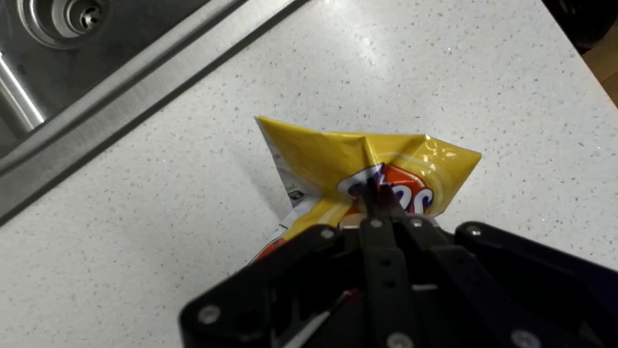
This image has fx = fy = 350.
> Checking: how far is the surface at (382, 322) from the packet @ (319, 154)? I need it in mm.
106
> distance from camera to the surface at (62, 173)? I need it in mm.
297
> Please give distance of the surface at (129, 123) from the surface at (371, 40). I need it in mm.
214
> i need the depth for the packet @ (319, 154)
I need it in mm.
171
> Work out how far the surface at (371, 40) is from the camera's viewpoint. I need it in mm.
300
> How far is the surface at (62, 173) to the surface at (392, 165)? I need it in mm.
278
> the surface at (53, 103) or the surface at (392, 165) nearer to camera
surface at (392, 165)
